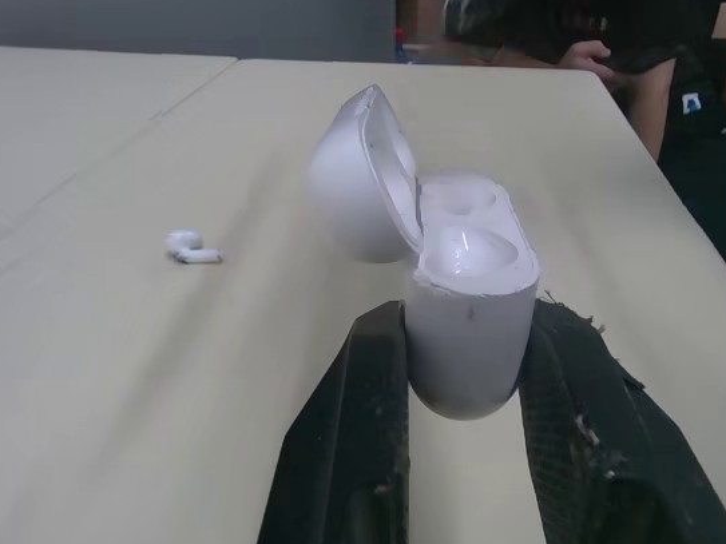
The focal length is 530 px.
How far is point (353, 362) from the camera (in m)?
0.073
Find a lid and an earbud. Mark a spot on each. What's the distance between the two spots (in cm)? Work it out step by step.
Lid: pixel (363, 183), depth ≈ 7.6 cm
Earbud: pixel (185, 243), depth ≈ 25.7 cm
Difference across the image ≈ 10.7 cm
Depth difference = 25.7 − 7.6 = 18.1 cm
Straight-line distance = √(difference across the image² + depth difference²) = √(10.7² + 18.1²) = 21.0 cm
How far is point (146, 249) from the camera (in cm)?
26.6
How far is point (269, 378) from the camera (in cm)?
20.2
